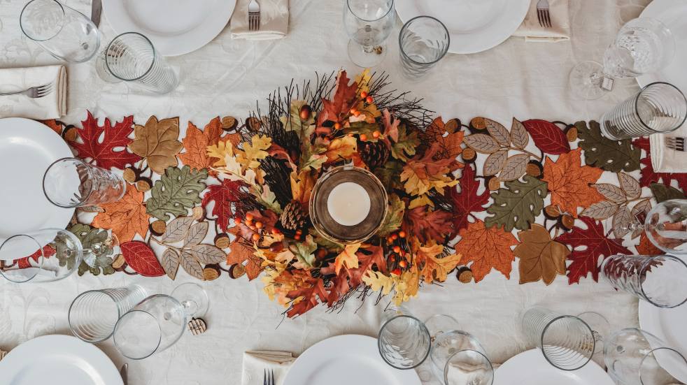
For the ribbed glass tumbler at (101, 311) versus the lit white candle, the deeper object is the ribbed glass tumbler.
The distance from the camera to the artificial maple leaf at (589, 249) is 90.9 cm.
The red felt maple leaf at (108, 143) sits 94.4 cm from the camera.
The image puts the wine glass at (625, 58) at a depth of 90.0 cm.
